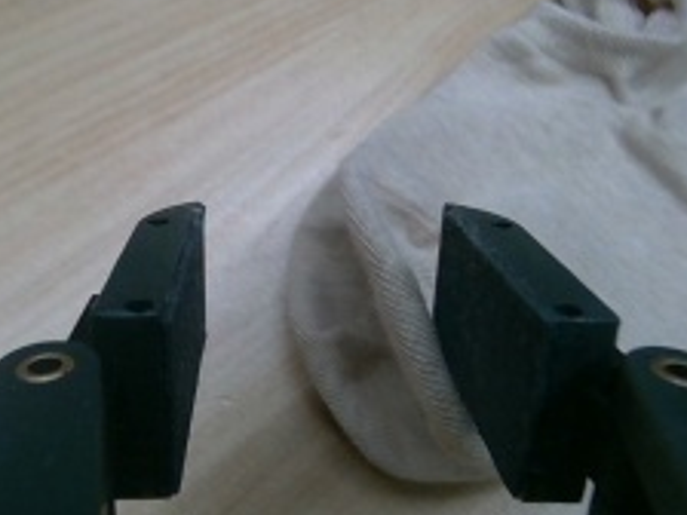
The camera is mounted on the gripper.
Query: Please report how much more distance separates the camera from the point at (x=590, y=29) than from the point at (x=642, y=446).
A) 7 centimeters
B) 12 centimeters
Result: B)
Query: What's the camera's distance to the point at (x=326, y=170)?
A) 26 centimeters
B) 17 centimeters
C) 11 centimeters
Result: B)
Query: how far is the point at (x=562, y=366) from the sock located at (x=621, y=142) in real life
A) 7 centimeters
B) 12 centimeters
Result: B)
